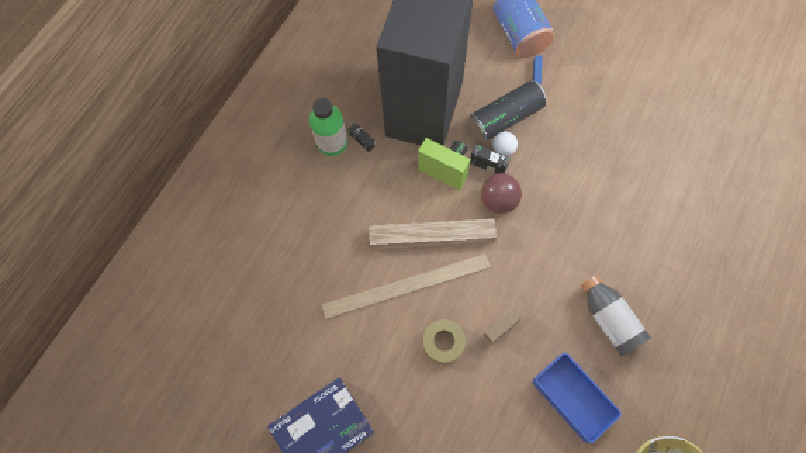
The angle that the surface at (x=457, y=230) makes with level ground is 0 deg.
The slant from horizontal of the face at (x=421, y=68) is 90 deg.
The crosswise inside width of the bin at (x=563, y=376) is 6.0cm.
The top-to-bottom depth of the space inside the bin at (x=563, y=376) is 2.5cm.
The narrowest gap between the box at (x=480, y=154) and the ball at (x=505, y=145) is 0.7cm.
